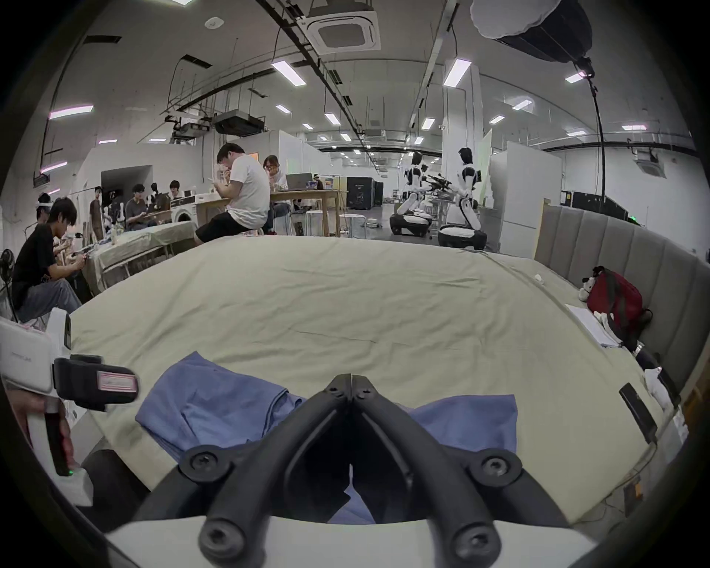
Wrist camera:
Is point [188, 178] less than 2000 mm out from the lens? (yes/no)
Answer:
no
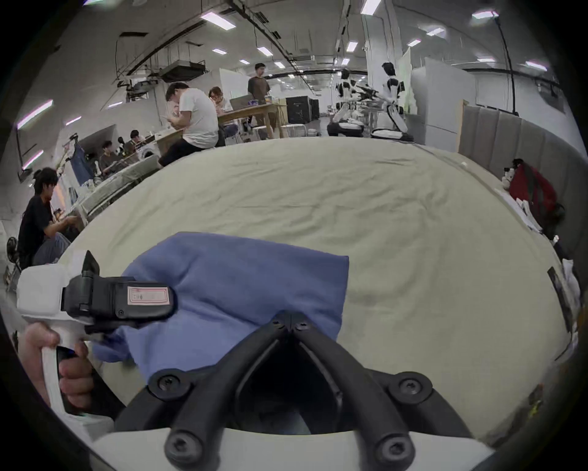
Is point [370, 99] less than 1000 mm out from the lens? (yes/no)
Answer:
no
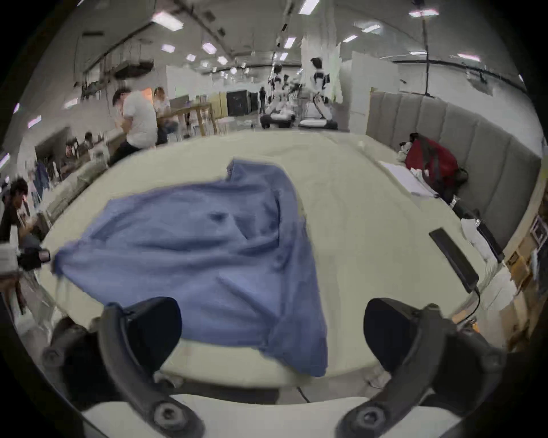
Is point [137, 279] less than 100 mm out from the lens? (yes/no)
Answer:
no
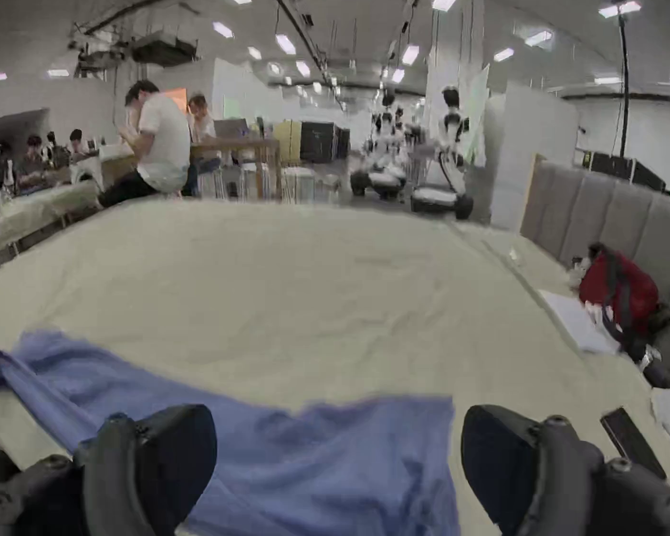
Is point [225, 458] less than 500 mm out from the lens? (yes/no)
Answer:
yes
